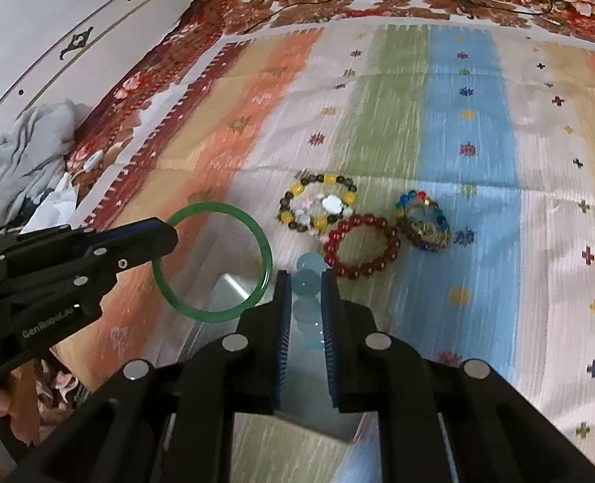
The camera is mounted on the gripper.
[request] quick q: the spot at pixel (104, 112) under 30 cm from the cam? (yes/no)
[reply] No.
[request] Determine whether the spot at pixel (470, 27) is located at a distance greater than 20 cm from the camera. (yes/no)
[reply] Yes.
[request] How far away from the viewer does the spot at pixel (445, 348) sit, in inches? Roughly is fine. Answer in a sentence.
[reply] Seen from the camera, the spot at pixel (445, 348) lies at a depth of 9 in.
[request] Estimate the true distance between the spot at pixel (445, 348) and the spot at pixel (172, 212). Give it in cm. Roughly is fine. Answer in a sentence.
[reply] The distance of the spot at pixel (445, 348) from the spot at pixel (172, 212) is about 36 cm.
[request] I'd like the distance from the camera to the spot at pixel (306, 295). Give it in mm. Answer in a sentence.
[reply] In camera coordinates, the spot at pixel (306, 295) has a depth of 137 mm.
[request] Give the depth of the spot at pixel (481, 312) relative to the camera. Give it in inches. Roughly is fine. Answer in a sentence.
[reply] From the viewpoint of this photo, the spot at pixel (481, 312) is 9 in away.
